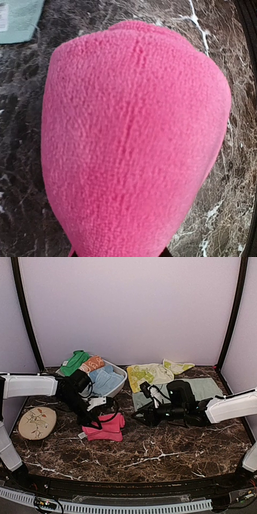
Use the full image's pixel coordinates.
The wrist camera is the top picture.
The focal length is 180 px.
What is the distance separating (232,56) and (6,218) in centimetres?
33.9

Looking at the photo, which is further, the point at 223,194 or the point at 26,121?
the point at 223,194

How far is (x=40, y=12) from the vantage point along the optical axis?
0.162m

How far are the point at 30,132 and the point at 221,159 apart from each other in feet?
0.665

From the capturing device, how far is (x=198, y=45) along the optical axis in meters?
0.212

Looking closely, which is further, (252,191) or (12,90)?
(252,191)

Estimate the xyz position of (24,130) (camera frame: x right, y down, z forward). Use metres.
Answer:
(-0.092, 0.002, 0.144)

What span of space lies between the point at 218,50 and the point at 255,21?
0.195m

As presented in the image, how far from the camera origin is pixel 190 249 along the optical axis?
0.547 feet

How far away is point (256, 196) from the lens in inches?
8.01

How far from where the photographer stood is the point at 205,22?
0.226 metres

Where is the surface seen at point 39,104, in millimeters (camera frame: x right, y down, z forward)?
(-80, -22, 151)

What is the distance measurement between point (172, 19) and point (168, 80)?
0.677ft

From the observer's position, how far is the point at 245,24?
0.263 metres

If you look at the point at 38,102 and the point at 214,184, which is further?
the point at 214,184

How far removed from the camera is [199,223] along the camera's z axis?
0.174 m

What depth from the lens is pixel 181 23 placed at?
0.212m
